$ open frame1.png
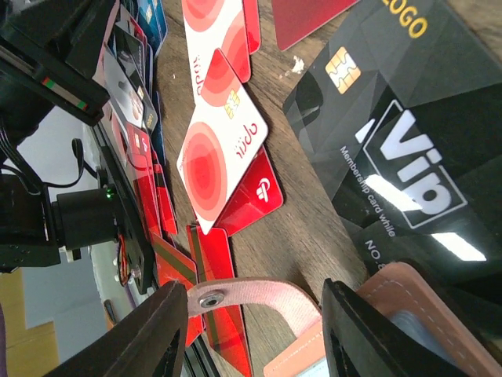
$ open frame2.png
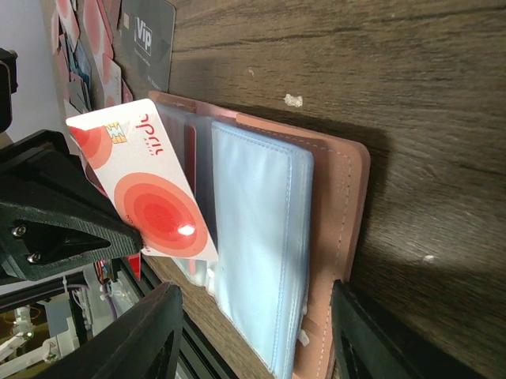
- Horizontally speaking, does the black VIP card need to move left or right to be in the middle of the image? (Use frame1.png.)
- Left.
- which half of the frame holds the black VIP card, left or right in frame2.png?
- Left.
